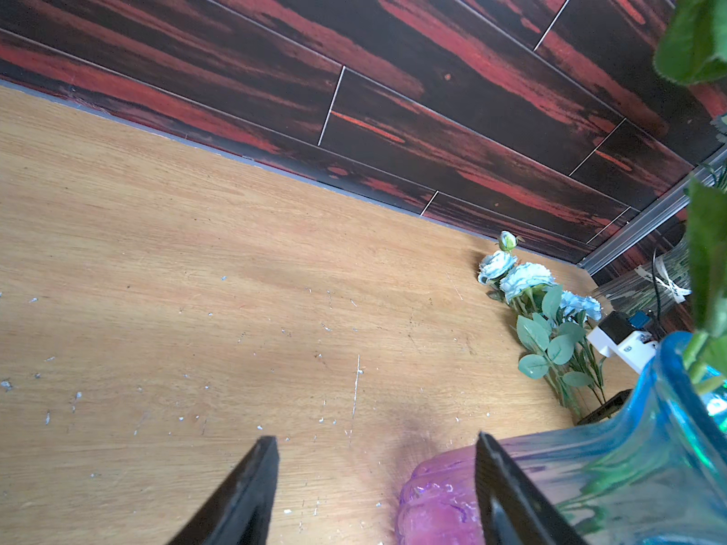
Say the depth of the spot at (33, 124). 33 centimetres
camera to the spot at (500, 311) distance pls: 48 centimetres
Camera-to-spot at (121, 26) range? 33 centimetres
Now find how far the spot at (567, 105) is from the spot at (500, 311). 31 centimetres
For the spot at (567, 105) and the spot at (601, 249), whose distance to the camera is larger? the spot at (601, 249)
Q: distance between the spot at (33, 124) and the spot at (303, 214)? 29 centimetres
